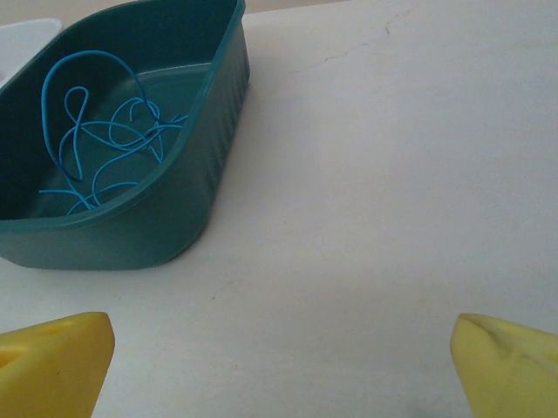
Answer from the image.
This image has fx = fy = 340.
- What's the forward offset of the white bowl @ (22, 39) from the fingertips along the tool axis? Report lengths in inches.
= 12.1
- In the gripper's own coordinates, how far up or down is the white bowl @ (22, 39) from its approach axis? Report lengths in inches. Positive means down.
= -2.8
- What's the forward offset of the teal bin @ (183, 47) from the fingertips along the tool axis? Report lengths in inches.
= 11.1
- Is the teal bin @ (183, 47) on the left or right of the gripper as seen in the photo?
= left
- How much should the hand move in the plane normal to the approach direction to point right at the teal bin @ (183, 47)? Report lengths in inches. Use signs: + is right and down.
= [-3.6, -2.5]
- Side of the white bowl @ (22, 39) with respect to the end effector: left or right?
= left
